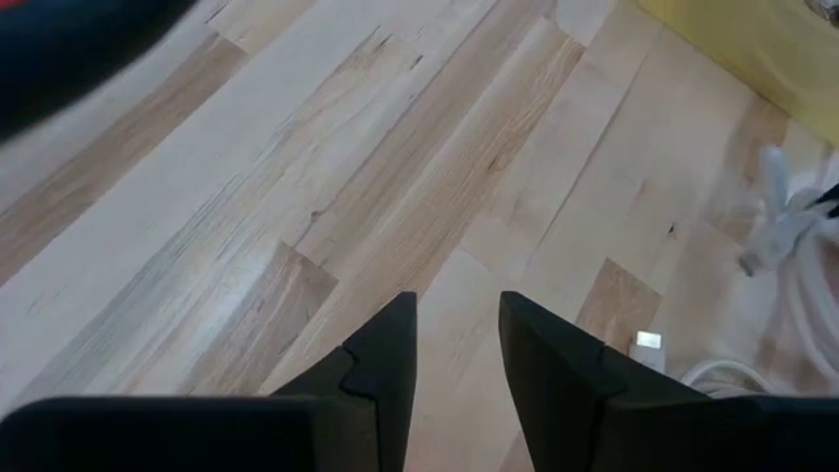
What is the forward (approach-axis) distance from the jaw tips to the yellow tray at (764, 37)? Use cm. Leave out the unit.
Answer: 26.6
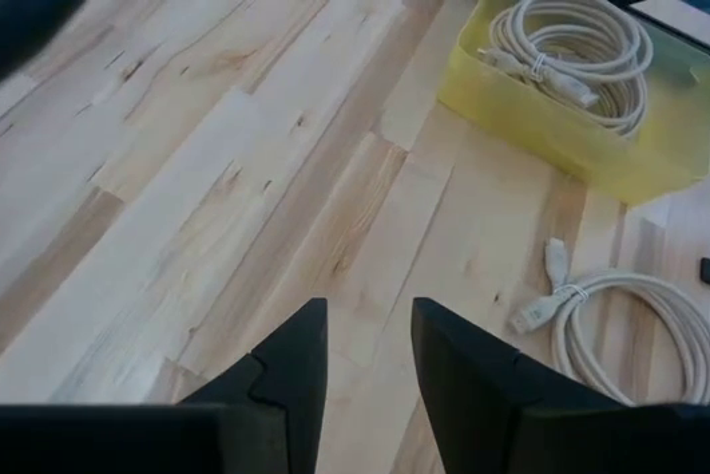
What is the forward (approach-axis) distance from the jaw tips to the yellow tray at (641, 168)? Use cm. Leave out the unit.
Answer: 30.3
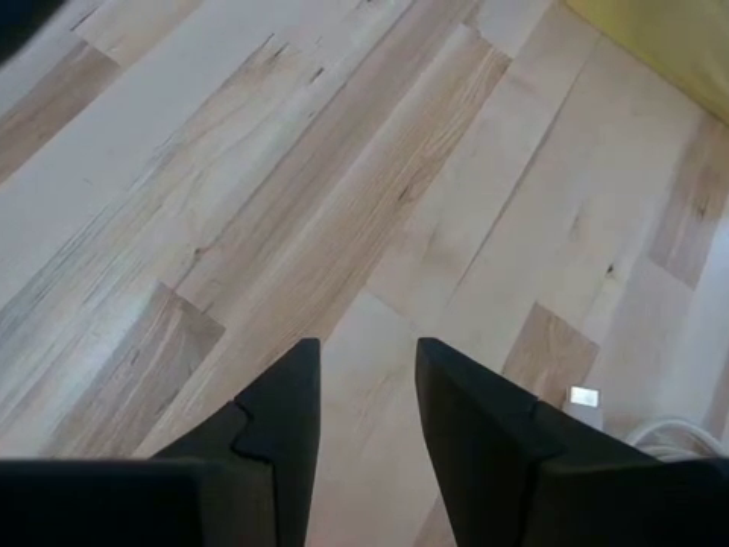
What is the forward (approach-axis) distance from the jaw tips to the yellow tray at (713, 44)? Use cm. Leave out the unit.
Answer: 26.9
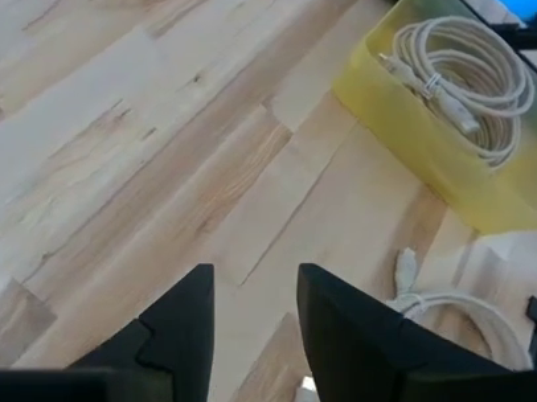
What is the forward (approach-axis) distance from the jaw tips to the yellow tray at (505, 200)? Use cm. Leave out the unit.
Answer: 29.8
